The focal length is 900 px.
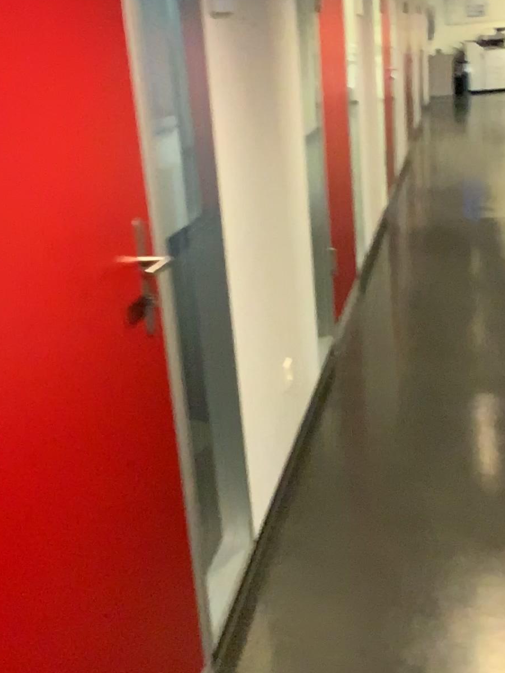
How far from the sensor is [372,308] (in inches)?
190

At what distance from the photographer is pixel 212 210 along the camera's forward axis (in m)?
2.20

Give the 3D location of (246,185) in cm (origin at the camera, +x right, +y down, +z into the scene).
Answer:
(-2, -42, 247)

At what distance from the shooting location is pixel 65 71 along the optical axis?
52.3 inches

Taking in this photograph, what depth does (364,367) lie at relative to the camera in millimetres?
3985

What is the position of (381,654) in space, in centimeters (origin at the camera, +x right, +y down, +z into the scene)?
(31, 76, 219)

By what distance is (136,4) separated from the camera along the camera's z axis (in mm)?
1868

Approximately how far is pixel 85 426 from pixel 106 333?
17 cm

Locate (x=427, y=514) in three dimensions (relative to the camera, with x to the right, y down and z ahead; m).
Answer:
(0.54, 0.55, 2.78)

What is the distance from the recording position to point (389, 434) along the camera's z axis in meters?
3.33

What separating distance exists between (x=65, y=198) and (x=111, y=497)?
1.65 ft

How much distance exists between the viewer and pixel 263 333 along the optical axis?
2645 mm

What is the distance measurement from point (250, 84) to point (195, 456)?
1117 mm

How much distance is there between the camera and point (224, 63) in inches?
90.0

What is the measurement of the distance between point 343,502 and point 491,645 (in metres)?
0.79

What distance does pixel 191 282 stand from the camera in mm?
2057

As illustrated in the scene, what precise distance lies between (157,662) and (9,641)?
598mm
